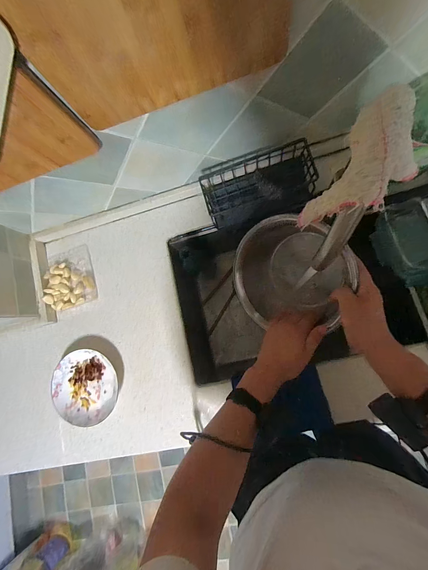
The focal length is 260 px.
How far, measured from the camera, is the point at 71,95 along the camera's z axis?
339 mm

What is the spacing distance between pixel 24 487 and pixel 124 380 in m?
1.680

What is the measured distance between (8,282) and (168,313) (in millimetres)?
376

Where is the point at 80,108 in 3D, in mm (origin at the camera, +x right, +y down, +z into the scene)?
(-183, -242, 361)

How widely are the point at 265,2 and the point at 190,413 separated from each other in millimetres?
699

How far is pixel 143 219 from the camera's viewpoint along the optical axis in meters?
0.679

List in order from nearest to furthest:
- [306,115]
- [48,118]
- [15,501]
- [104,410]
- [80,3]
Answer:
1. [80,3]
2. [48,118]
3. [306,115]
4. [104,410]
5. [15,501]

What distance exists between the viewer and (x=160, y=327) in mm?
643

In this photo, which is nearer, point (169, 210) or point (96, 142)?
point (96, 142)

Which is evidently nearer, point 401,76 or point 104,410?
point 401,76

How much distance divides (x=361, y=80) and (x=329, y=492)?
65.6 cm

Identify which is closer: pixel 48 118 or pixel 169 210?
pixel 48 118

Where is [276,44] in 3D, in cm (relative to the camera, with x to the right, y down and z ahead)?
(7.9, -30.6, 33.4)

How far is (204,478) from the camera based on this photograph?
1.215ft

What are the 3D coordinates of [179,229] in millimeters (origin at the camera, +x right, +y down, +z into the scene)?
(-88, -142, 669)

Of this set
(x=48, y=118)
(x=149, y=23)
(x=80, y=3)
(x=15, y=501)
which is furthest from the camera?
(x=15, y=501)

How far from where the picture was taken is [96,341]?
26.17 inches

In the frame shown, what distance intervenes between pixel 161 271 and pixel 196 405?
0.327 m

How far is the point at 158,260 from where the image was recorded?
65.7 centimetres

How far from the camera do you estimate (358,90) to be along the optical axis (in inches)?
17.84

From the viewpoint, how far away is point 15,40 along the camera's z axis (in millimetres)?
266

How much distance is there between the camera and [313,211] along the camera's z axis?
0.331m

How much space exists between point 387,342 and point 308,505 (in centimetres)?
27.2
